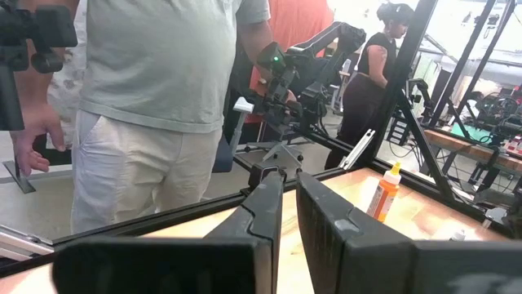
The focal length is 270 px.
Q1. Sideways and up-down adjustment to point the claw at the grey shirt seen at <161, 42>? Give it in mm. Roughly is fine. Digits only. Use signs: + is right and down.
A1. (-181, -67)

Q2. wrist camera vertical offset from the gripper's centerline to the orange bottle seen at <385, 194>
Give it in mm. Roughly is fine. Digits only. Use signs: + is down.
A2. 175

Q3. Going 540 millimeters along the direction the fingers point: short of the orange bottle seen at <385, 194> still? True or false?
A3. false

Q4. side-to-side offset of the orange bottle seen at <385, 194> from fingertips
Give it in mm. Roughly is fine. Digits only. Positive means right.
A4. 197

